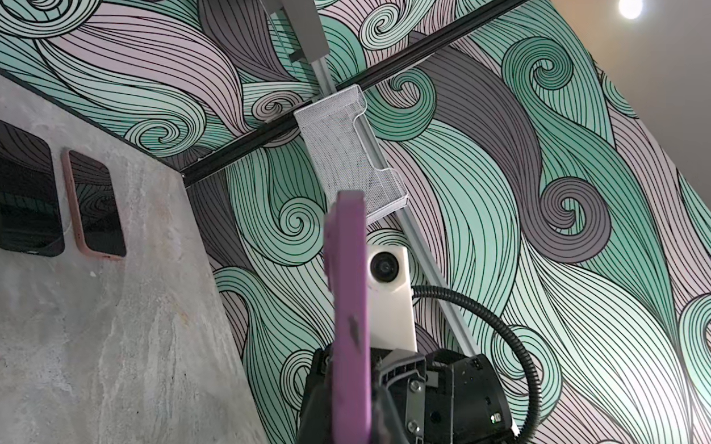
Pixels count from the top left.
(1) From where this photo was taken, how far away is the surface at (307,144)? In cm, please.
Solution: 80.5 centimeters or so.
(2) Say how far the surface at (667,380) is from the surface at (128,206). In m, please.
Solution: ~0.967 meters
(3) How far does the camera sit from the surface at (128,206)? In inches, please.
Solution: Maybe 23.8 inches.
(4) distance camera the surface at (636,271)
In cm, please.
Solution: Roughly 74.9 centimeters.
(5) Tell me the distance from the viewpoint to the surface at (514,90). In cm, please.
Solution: 84.1 centimeters, roughly.
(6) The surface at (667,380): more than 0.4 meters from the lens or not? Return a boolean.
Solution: True
